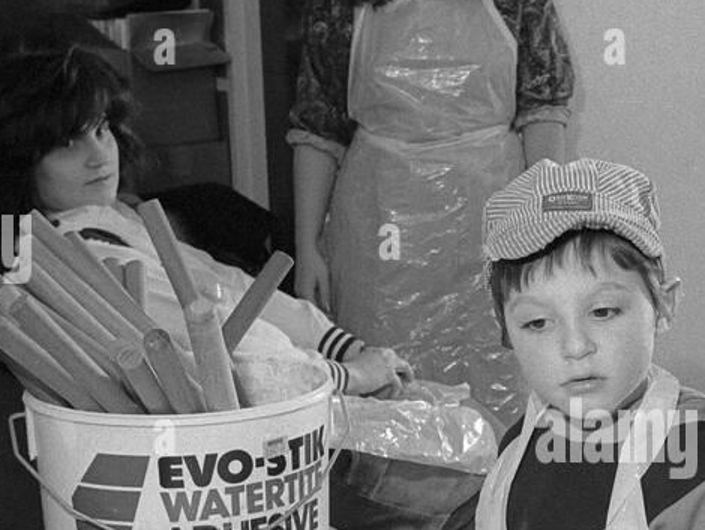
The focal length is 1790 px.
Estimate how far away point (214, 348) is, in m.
1.549
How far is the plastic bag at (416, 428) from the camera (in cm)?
245.5
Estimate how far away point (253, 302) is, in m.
1.626
